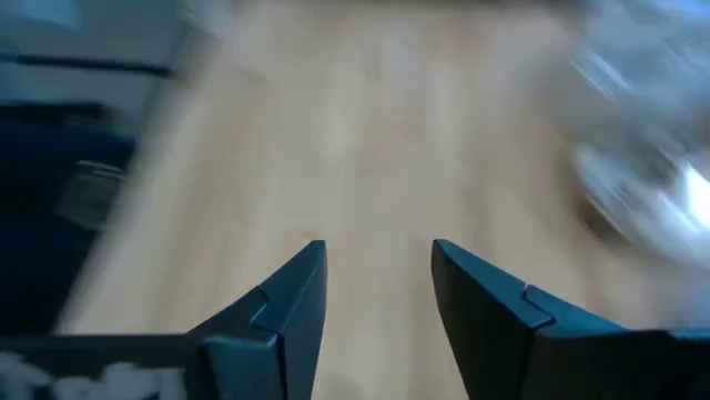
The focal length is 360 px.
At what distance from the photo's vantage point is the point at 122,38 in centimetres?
50.2

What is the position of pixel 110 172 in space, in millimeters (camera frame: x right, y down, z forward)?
(-263, -28, 390)

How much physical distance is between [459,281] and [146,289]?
33.5 centimetres

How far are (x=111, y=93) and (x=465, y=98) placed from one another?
0.441 meters

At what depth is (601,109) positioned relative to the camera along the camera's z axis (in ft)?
1.280

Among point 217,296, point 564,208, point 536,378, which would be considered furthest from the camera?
point 564,208

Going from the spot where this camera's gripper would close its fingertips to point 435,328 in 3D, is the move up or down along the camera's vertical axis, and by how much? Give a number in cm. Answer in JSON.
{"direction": "down", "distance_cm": 9.7}

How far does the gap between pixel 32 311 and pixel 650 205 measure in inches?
22.64

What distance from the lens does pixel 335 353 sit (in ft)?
1.023

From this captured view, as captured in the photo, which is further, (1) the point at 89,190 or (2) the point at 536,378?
(1) the point at 89,190

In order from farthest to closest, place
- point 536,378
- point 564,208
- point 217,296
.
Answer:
point 564,208
point 217,296
point 536,378

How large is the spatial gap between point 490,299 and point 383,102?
39.1 centimetres

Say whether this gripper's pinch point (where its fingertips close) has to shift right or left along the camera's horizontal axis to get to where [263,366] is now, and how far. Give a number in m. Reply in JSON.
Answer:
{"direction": "left", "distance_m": 0.023}

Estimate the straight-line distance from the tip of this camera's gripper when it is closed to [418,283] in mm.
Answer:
245

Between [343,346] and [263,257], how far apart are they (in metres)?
0.113

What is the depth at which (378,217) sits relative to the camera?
0.372 m

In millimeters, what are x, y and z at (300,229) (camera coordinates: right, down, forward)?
(-53, 31, 367)

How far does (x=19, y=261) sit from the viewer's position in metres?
0.339

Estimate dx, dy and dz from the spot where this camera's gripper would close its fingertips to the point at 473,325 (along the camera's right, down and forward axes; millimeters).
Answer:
(17, 11, -26)

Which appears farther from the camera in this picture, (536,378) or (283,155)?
(283,155)

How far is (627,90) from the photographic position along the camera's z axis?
365mm

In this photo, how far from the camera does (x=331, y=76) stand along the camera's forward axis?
461 mm

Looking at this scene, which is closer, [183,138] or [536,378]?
[536,378]

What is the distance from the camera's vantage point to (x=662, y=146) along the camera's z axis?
1.019 ft

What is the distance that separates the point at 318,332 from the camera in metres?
0.089

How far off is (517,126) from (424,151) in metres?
0.118

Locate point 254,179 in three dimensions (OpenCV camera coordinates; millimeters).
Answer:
(-107, -21, 395)
